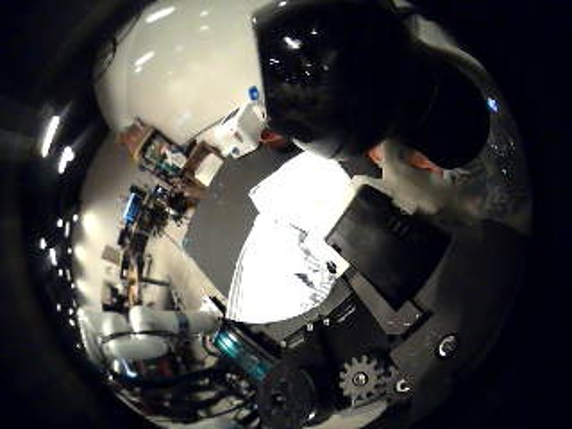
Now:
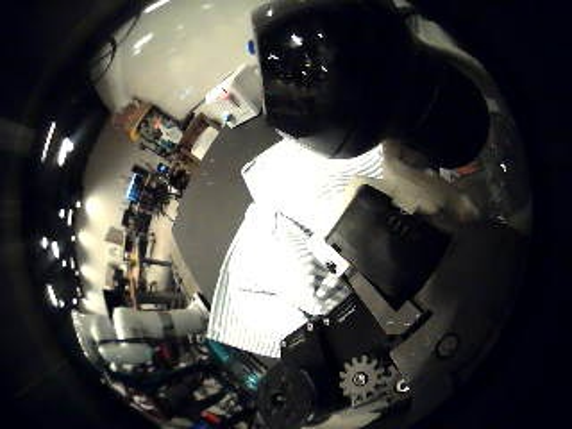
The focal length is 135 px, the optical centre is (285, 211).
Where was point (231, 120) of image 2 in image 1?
[235, 152]
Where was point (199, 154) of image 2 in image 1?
[204, 179]
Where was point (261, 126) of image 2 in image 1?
[261, 154]
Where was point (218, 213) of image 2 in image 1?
[231, 225]
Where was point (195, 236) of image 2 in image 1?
[210, 245]
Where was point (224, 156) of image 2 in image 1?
[231, 181]
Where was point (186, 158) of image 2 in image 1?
[190, 181]
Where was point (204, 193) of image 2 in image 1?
[216, 211]
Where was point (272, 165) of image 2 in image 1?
[272, 188]
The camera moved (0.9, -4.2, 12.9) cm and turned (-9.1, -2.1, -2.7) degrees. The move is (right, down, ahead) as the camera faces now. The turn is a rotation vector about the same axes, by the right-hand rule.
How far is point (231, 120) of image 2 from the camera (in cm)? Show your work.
In image 1: (235, 152)
Lens distortion: too large to triangulate
Depth by eye ≈ 48.5 cm
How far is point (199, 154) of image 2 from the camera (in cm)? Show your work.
In image 1: (204, 179)
Lens distortion: too large to triangulate
Depth by eye ≈ 94.5 cm
